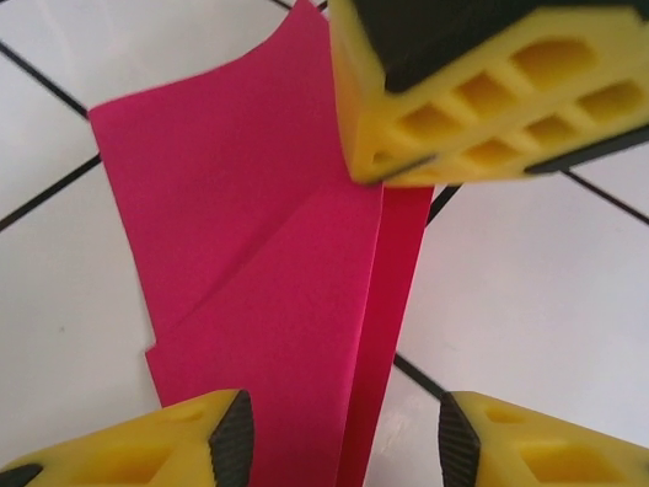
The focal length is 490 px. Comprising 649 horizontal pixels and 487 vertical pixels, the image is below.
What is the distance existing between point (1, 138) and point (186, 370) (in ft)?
0.364

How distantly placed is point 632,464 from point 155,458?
0.067 meters

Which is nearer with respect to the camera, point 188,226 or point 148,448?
point 148,448

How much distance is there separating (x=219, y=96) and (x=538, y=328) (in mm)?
140

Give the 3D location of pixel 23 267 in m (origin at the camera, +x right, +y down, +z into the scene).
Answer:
(-0.090, 0.007, 0.148)

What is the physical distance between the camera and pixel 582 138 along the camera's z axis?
8.8 cm

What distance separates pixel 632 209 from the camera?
17.2cm

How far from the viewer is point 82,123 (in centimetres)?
17.7

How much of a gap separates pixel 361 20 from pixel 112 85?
0.138 m

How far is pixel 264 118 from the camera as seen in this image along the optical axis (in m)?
0.180

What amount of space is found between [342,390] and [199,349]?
0.041 metres

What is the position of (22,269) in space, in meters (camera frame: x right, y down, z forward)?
(-0.090, 0.008, 0.147)

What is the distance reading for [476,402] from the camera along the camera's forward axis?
83mm

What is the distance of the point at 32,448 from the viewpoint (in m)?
0.123

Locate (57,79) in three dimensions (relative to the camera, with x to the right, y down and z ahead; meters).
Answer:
(-0.103, -0.063, 0.187)

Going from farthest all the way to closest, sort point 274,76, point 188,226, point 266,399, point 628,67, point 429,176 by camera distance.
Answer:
point 274,76 → point 188,226 → point 266,399 → point 429,176 → point 628,67

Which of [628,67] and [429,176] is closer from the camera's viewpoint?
[628,67]

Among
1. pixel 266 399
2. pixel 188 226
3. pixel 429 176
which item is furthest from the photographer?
pixel 188 226

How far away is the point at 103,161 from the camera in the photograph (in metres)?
0.168

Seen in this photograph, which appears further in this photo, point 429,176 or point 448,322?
point 448,322

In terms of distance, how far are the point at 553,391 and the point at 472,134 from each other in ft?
0.291

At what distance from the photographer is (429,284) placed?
153 mm

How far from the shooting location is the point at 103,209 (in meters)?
0.159
